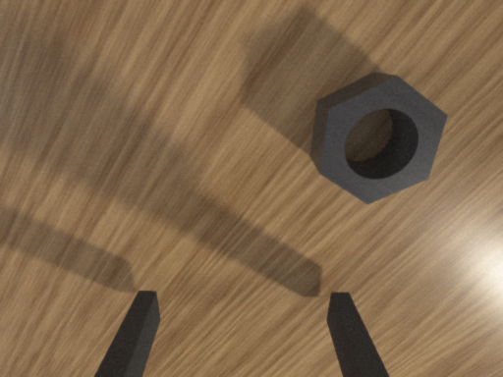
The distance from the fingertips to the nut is 8.2 cm.
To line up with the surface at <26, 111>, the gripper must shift left.
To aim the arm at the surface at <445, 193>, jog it 7.3 cm to the right and 4.6 cm up.
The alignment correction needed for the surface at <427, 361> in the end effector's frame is 8.7 cm to the right and 4.2 cm down.
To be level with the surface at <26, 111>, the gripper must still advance 1.0 cm.
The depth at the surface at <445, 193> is 11.0 cm.
